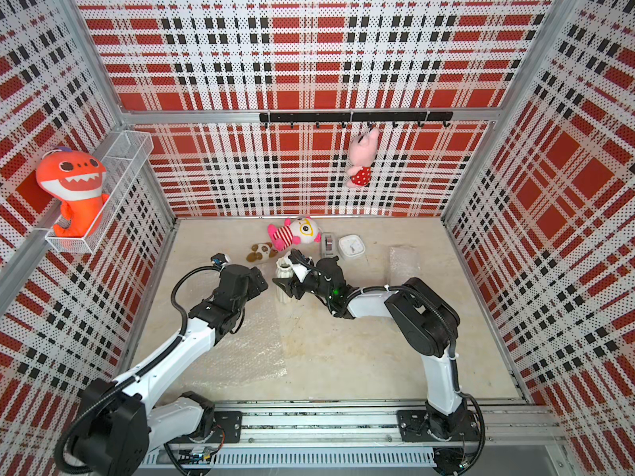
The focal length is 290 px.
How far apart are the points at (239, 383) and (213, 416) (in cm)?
13.9
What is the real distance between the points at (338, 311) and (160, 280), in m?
0.68
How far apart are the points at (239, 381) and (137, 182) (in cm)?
77.0
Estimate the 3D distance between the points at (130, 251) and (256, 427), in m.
0.69
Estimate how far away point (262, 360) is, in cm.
86.1
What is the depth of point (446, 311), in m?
0.56
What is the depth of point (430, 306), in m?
0.58
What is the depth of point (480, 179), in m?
1.06
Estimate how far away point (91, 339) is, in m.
0.80
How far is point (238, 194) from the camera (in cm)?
120.1
